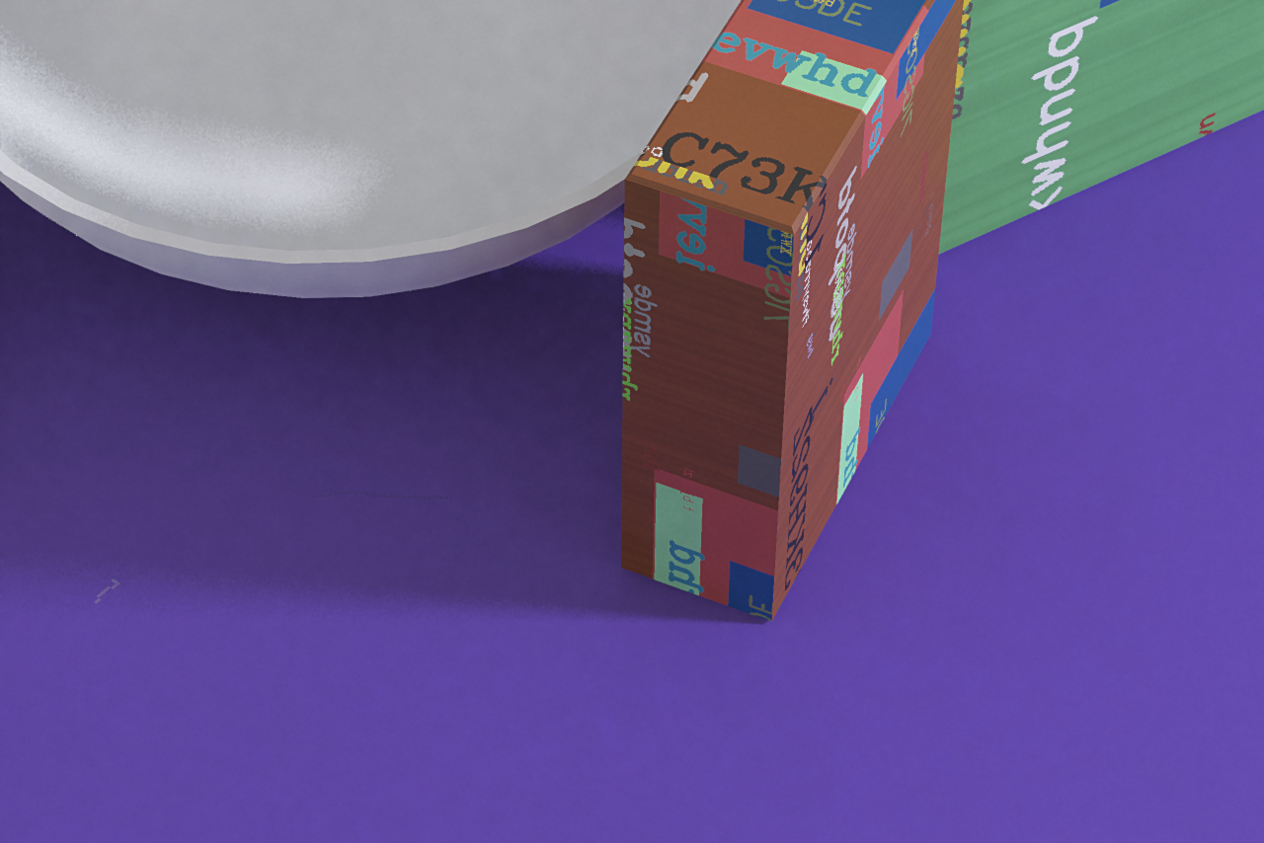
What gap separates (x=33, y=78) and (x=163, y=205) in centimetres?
3.7

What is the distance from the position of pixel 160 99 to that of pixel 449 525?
0.117 metres

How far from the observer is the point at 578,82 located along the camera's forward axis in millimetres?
719

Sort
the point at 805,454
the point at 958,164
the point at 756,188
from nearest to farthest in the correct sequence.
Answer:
the point at 756,188 → the point at 805,454 → the point at 958,164

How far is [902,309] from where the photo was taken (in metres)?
0.655

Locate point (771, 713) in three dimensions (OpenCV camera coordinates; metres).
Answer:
(0.023, 0.048, 0.628)

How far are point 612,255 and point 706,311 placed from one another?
0.357ft

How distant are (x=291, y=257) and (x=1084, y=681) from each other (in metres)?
0.151

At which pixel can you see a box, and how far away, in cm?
(778,282), 57.8 cm

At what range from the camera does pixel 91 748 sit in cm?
62.2

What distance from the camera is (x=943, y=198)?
25.87 inches

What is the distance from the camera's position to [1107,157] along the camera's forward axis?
70.5cm

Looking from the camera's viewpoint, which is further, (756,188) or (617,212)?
(617,212)

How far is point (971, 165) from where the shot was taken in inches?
26.91

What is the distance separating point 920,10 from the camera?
601 millimetres

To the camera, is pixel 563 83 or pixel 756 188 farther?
pixel 563 83

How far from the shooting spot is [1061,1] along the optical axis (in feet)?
2.182

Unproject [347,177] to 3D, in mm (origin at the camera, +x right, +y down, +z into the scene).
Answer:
(-53, -45, 704)
